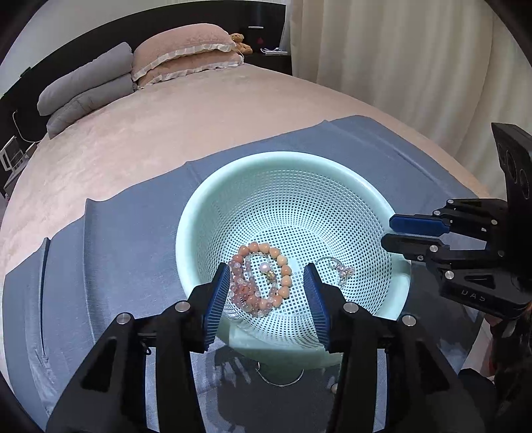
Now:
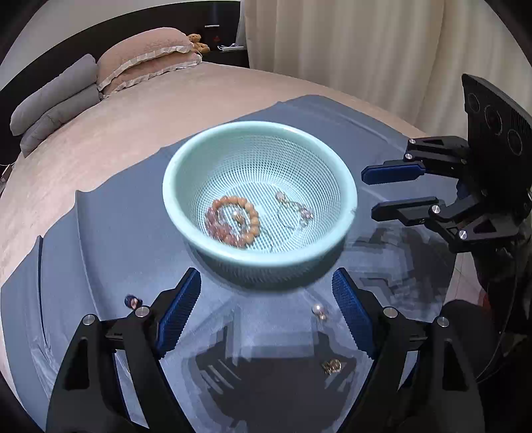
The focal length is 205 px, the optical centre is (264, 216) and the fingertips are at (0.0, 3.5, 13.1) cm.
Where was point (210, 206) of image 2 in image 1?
[236, 252]
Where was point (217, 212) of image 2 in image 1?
[244, 262]
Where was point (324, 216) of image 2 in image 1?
[365, 279]
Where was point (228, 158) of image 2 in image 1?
[262, 194]
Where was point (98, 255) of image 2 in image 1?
[102, 274]
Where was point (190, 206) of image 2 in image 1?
[212, 250]
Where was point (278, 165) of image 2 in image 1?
[319, 207]
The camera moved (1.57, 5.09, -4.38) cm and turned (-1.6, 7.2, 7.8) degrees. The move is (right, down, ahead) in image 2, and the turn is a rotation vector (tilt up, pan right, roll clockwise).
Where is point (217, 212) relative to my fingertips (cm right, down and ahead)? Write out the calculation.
In image 1: (244, 262)
Lens distortion: small
With the camera's turn undone = (244, 262) rotated by (1.6, -7.2, -7.8) degrees = (224, 261)
Disparity in y = 261 - 212 = 49 px
Pixels from centre = 261 - 216 = 45 px
Depth = (focal length * move down - pixels from centre * move ahead) / disparity = (205 * 5.09 - 45 * (-4.38)) / 49 = (1043.45 - (-197.1)) / 49 = 1240.55 / 49 = 25.3 cm
Right of the camera = (x - centre x) * depth / focal length = (217 - 264) * 25.3 / 205 = -5.8 cm
Down from the camera = (y - centre y) * depth / focal length = (212 - 216) * 25.3 / 205 = -0.5 cm
Offset = (right, down, depth) - fingertips = (-5.8, -0.5, 25.3) - (0.0, 3.5, 13.1) = (-5.8, -4.0, 12.2) cm
Would the fingertips close on that exact spot? no
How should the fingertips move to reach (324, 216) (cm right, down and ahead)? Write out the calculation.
In image 1: (365, 279)
Lens distortion: too large to triangulate
Depth by eye: about 24.0 cm
Right of the camera = (x - centre x) * depth / focal length = (324 - 264) * 24.0 / 205 = 7.0 cm
Down from the camera = (y - centre y) * depth / focal length = (216 - 216) * 24.0 / 205 = 0.0 cm
Offset = (right, down, depth) - fingertips = (7.0, 0.0, 24.0) - (0.0, 3.5, 13.1) = (7.0, -3.5, 10.9) cm
Would the fingertips close on that exact spot? no
